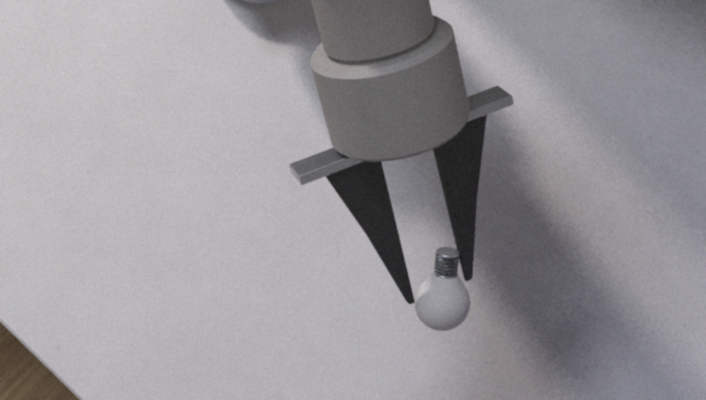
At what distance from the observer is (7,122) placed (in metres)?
1.031

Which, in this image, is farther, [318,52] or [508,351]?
[508,351]

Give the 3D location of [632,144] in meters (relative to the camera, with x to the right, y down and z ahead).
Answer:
(0.210, -0.042, 1.032)

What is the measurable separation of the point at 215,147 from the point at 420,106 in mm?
363

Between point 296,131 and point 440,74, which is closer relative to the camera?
point 440,74

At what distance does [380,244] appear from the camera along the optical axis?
0.755 metres

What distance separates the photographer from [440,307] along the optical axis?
0.774m

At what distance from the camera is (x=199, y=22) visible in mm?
1049

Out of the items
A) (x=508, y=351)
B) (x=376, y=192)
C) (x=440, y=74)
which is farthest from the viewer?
(x=508, y=351)

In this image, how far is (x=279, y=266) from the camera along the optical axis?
1.010 metres

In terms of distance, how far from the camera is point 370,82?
683 millimetres

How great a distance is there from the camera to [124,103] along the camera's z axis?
3.395 ft

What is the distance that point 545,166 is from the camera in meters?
1.028

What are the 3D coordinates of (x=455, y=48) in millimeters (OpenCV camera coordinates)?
(53, -78, 707)

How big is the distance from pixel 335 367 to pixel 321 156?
0.302 meters

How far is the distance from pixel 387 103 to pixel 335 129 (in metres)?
0.039

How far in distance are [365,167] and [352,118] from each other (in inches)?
1.60

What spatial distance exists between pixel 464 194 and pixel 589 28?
338 millimetres

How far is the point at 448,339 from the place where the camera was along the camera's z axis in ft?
3.281

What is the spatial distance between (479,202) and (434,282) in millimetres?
252

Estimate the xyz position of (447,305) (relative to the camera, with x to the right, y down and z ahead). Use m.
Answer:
(0.053, 0.059, 0.774)

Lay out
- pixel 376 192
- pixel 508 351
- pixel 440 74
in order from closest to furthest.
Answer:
1. pixel 440 74
2. pixel 376 192
3. pixel 508 351
